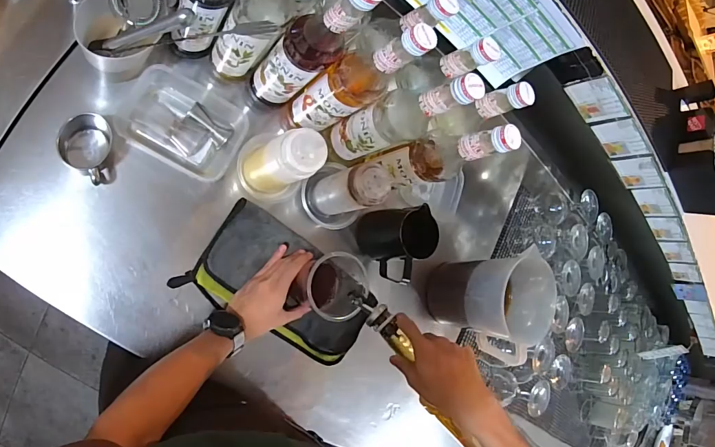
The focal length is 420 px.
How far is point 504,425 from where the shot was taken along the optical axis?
1.308 feet

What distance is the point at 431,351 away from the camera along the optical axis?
1.482 feet

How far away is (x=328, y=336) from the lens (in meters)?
0.660

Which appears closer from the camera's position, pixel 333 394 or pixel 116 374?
pixel 116 374

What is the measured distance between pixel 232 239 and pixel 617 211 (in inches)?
46.98

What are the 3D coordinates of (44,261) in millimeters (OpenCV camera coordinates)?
(-425, 41, 458)

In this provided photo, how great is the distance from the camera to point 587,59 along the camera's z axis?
51.6 cm

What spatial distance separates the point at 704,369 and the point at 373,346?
129.5cm

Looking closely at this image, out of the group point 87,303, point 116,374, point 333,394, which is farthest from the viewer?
point 333,394

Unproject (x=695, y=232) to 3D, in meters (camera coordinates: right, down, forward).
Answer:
(1.144, -0.005, 1.092)

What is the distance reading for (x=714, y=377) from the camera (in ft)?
3.356

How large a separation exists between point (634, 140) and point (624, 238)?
82.9cm

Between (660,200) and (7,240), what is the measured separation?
42.52 inches

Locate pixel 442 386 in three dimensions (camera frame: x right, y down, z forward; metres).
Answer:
(0.094, 0.176, 0.430)

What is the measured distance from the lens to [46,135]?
469 millimetres

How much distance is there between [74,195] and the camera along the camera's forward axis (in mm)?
493

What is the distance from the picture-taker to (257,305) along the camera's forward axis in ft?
1.831

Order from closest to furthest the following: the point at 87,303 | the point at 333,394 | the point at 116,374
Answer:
1. the point at 87,303
2. the point at 116,374
3. the point at 333,394

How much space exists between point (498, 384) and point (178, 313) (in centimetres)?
62.4

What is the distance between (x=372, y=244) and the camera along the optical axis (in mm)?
705

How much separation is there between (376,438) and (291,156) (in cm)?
51.0

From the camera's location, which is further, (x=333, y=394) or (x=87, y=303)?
(x=333, y=394)
